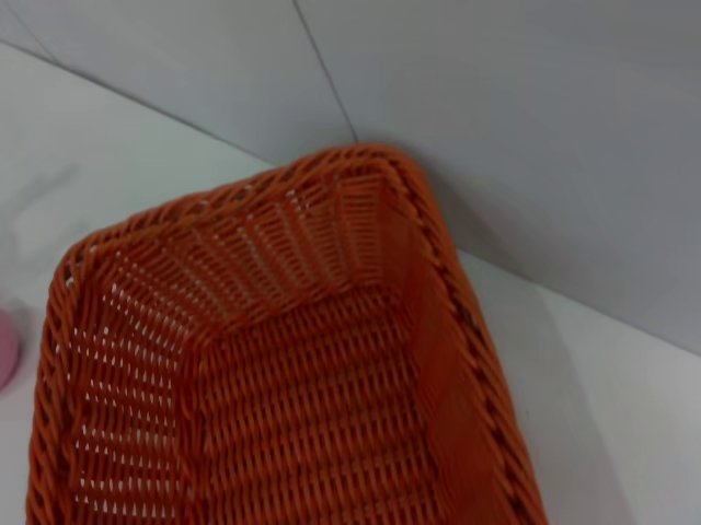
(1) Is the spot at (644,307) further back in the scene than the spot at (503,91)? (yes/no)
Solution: yes
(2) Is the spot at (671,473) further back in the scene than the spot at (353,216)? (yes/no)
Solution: no
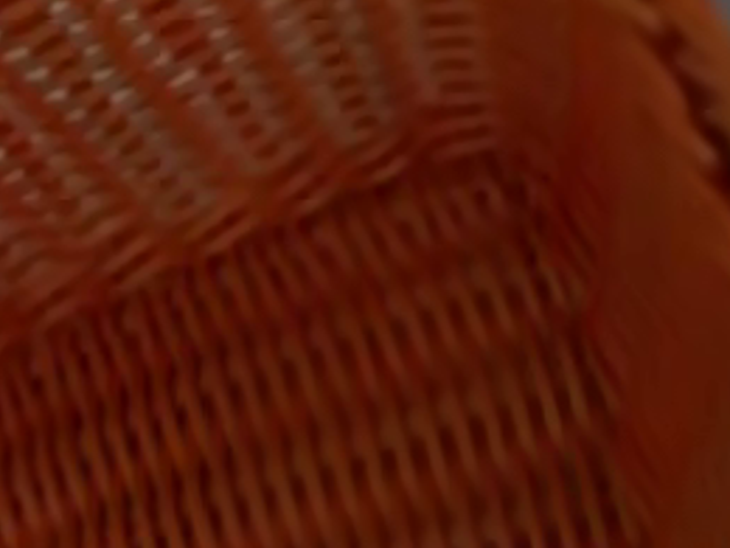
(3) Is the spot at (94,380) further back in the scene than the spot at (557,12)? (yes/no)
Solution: yes
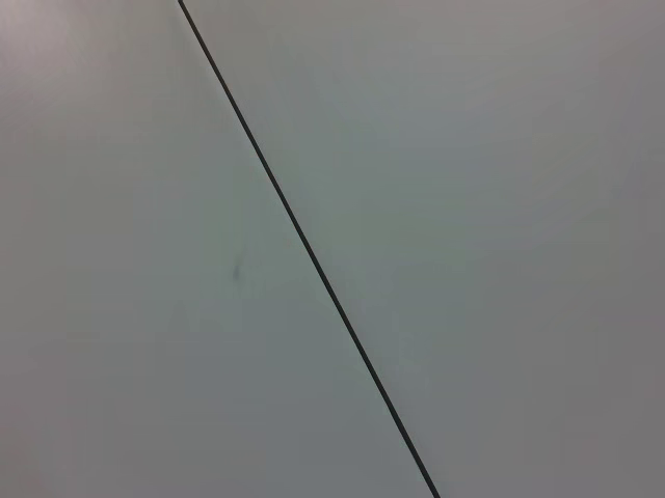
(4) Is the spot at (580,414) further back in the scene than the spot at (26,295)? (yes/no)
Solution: no
